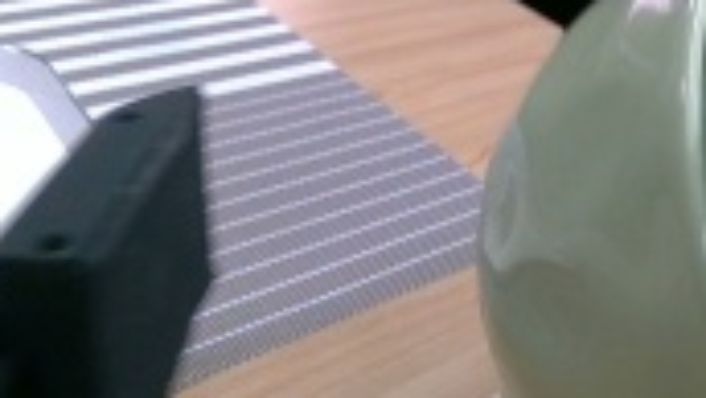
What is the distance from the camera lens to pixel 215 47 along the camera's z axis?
0.474 metres

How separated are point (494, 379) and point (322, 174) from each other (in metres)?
0.126

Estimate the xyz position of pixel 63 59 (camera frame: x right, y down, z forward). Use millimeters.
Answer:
(-141, -69, 439)

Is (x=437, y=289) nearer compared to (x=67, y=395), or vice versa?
(x=67, y=395)

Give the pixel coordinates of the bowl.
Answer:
[613, 268]

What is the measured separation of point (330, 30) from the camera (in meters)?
0.511

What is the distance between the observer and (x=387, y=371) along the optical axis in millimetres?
312

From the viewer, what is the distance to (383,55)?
0.496 metres

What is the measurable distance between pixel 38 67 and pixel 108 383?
0.346 meters

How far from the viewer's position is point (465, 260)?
0.364 meters

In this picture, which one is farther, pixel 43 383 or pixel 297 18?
pixel 297 18

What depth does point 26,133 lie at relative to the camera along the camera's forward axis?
0.381 metres

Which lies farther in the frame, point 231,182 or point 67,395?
point 231,182

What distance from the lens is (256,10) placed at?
514mm

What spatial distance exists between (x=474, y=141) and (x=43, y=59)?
0.703 feet

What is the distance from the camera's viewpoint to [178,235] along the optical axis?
0.308 feet

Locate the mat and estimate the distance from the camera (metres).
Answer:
[346,166], 0.403 metres

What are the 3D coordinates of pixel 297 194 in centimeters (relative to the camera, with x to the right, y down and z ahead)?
(-2.3, -0.2, 38.0)

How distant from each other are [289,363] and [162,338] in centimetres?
21.9
